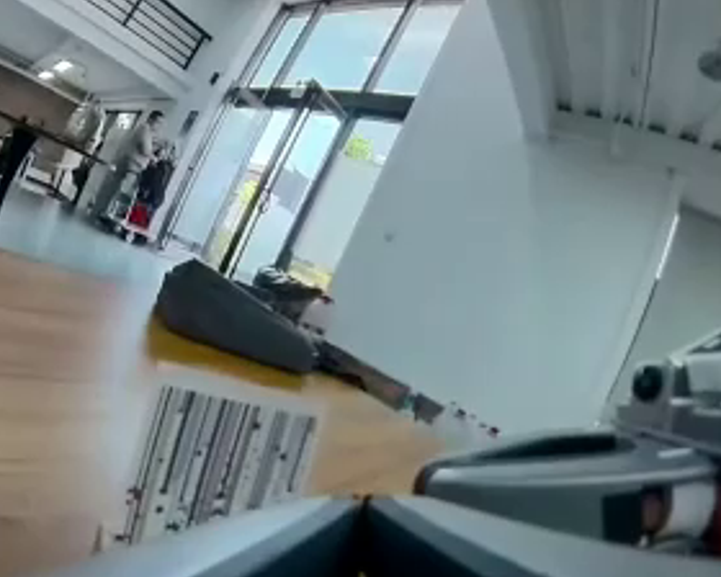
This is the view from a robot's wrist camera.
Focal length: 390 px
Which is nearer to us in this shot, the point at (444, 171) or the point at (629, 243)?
It's the point at (629, 243).
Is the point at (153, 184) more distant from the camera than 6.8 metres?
no
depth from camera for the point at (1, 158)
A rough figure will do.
Somewhere near 4.1 metres.
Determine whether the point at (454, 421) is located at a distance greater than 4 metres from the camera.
no
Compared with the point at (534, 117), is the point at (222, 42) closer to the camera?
no
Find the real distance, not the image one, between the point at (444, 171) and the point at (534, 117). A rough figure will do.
About 0.8 metres, straight-line.
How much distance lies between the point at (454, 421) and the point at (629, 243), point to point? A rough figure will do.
Roughly 1.7 metres.
